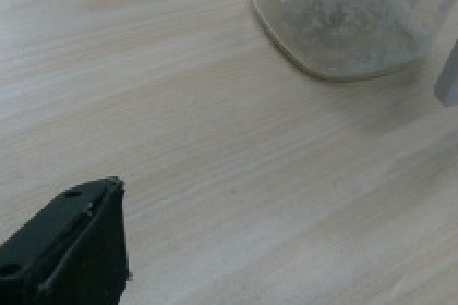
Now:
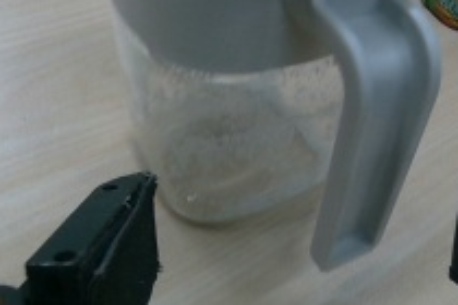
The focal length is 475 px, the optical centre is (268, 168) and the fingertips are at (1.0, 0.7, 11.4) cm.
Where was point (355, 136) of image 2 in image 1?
out of view
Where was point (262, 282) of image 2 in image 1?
[379, 126]
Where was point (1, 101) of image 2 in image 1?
out of view
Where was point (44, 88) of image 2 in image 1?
out of view
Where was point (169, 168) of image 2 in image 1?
[290, 30]
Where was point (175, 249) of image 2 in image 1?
[301, 98]
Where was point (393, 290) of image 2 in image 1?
out of view
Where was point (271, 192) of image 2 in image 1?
[379, 61]
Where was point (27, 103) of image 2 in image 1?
out of view
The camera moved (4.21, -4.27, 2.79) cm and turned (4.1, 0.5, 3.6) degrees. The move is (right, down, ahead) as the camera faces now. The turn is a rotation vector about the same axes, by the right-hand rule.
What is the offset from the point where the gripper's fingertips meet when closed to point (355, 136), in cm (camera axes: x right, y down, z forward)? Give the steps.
Same point in image 1: out of view, so can't triangulate
Estimated depth ≈ 9.8 cm
Right of the camera = (x − centre x) × depth ÷ focal length = (355 − 268) × 9.8 ÷ 475 = 1.8 cm
Down from the camera = (y − centre y) × depth ÷ focal length = (136 − 168) × 9.8 ÷ 475 = -0.7 cm
Offset = (right, down, depth) − fingertips = (1.8, -0.7, 9.8) − (1.0, 0.7, 11.4) = (0.8, -1.4, -1.6) cm
Between the fingers? no
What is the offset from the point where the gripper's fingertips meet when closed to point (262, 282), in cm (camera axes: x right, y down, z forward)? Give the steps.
Same point in image 1: (379, 126)
Lens distortion: small
Corrected for the turn = (379, 126) rotated by (-4.1, -0.5, -3.6) degrees = (372, 153)
Disparity in y = 153 − 282 = -129 px
Pixels from centre = 153 − 168 = -15 px
Depth = (focal length × move down − pixels from centre × move ahead) ÷ disparity = (475 × (-4.27) − (-15) × 2.79) ÷ (-129) = (-2028.25 − (-41.85)) ÷ (-129) = -1986.4 ÷ (-129) = 15.4 cm
Right of the camera = (x − centre x) × depth ÷ focal length = (262 − 268) × 15.4 ÷ 475 = -0.2 cm
Down from the camera = (y − centre y) × depth ÷ focal length = (282 − 168) × 15.4 ÷ 475 = 3.7 cm
Offset = (right, down, depth) − fingertips = (-0.2, 3.7, 15.4) − (1.0, 0.7, 11.4) = (-1.2, 3.0, 4.0) cm
Between the fingers? no
